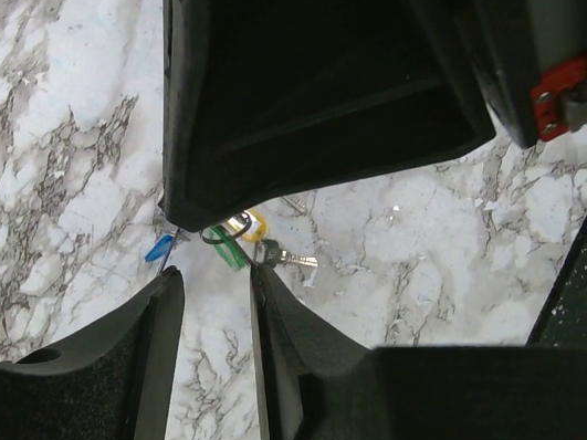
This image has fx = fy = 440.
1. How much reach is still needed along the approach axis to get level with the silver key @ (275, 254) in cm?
12.2
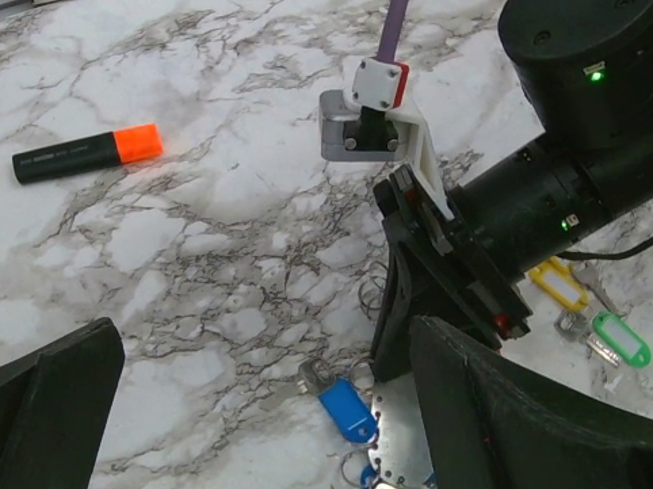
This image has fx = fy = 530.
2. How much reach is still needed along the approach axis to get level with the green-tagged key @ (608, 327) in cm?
13.3
